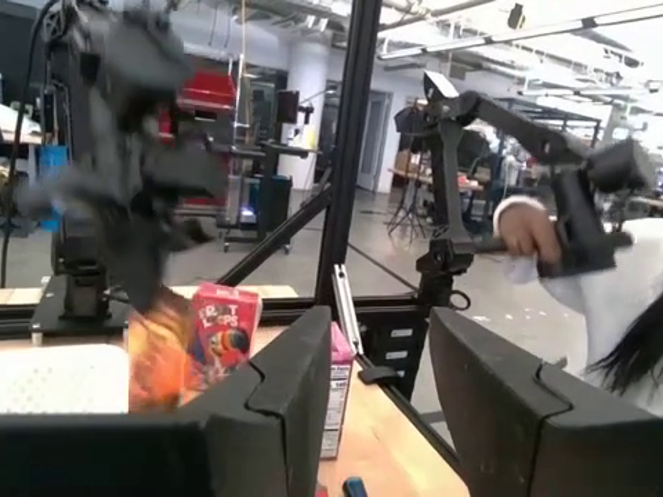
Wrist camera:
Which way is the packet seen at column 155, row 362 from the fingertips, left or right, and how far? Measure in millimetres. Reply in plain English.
With respect to the gripper tips, the lateral displacement of the packet seen at column 155, row 362 is 170 millimetres to the left.
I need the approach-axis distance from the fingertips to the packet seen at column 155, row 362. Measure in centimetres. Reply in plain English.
Along the tool axis, the packet seen at column 155, row 362 sits beyond the tool tip by 22.8 centimetres.
